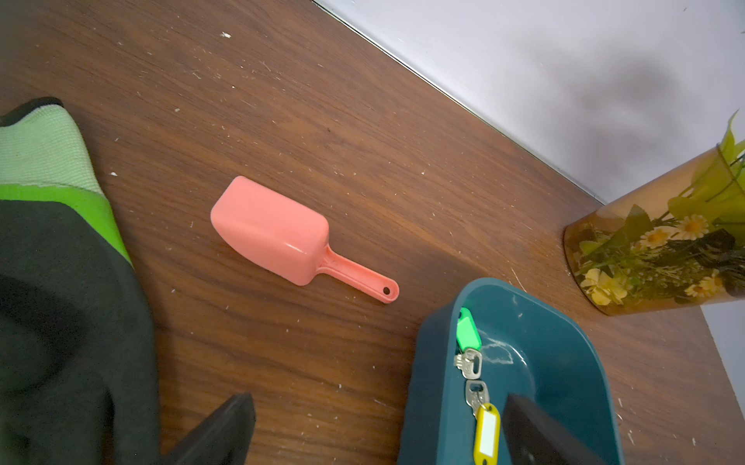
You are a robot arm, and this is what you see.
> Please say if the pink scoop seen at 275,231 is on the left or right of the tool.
left
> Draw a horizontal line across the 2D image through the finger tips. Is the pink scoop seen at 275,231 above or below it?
above
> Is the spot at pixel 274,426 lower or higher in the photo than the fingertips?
lower
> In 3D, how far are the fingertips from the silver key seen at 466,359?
about 6.7 inches
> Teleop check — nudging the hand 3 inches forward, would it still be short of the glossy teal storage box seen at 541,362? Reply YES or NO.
YES
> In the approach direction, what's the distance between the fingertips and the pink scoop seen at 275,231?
about 4.1 inches
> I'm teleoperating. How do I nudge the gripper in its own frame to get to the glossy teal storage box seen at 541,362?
right 6.5 inches / down 4.6 inches / forward 4.7 inches
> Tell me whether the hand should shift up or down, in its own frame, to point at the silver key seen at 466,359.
down
